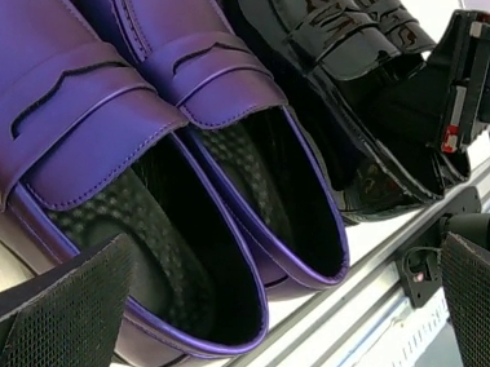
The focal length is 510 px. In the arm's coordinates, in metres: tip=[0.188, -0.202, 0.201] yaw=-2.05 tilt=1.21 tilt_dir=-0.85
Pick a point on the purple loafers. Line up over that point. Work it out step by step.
Purple loafers: pixel (76, 93)
Where the gripper would land: (46, 262)
Error right in the picture ≈ -0.024 m (as if seen from straight overhead; perspective puts the point's pixel right of the landing spot)
Error up in the picture ≈ 0.070 m
Picture right, in the arm's axes = (cos(yaw), sin(yaw)) = (cos(-2.05), sin(-2.05)) = (-0.461, -0.887)
Picture up, in the arm's axes = (-sin(yaw), cos(yaw)) = (0.887, -0.461)
Move = error right × picture right + error up × picture up = -0.024 × (-0.461, -0.887) + 0.070 × (0.887, -0.461) = (0.073, -0.011) m
Goal = tip + move = (0.188, -0.202) + (0.073, -0.011) = (0.261, -0.213) m
Distance to move = √(0.073² + (-0.011)²) = 0.074 m
Lined up to begin with (within 0.02 m)? 0.074 ≥ 0.02, so no
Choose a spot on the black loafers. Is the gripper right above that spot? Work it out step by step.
Black loafers: pixel (321, 17)
Where the gripper would land: (46, 262)
Error right in the picture ≈ 0.144 m
Error up in the picture ≈ 0.174 m
Picture right, in the arm's axes = (cos(yaw), sin(yaw)) = (cos(-2.05), sin(-2.05)) = (-0.461, -0.887)
Picture up, in the arm's axes = (-sin(yaw), cos(yaw)) = (0.887, -0.461)
Move = error right × picture right + error up × picture up = 0.144 × (-0.461, -0.887) + 0.174 × (0.887, -0.461) = (0.088, -0.208) m
Goal = tip + move = (0.188, -0.202) + (0.088, -0.208) = (0.276, -0.410) m
Distance to move = √(0.088² + (-0.208)²) = 0.226 m
Lined up (within 0.02 m)? 0.226 ≥ 0.02, so no
